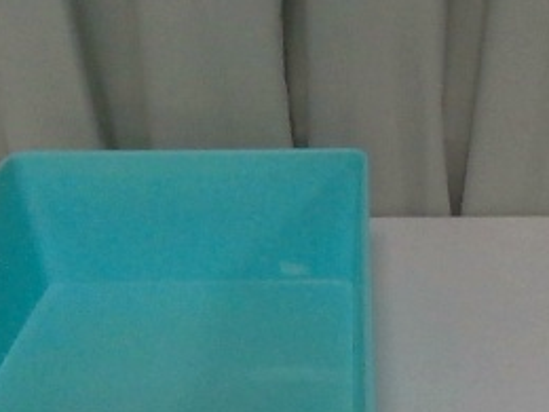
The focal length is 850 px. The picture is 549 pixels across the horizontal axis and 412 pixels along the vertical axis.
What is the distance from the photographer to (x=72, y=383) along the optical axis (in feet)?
1.695

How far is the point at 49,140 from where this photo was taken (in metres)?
0.636

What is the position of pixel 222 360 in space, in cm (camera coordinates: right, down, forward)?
(-3.2, 9.7, 53.0)

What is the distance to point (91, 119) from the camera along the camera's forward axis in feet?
2.049

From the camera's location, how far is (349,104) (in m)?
0.615

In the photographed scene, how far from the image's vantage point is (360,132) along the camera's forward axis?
624mm

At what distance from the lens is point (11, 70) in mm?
614

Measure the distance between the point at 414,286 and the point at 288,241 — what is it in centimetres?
10.5

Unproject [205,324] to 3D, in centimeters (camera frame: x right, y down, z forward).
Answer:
(-4.5, 8.0, 57.1)

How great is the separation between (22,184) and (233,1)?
0.617ft

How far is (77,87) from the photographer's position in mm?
613

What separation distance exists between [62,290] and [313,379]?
216mm

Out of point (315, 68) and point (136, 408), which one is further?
point (315, 68)

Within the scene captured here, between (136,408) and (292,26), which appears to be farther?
(292,26)

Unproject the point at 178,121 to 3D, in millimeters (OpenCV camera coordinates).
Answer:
(-67, -60, 625)

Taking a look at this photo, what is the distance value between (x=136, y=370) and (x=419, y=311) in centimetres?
20.1

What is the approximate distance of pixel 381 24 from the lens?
0.587 meters

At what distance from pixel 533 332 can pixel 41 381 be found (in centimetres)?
31.9

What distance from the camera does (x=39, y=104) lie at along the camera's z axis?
0.623 meters

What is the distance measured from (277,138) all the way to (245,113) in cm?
2.9
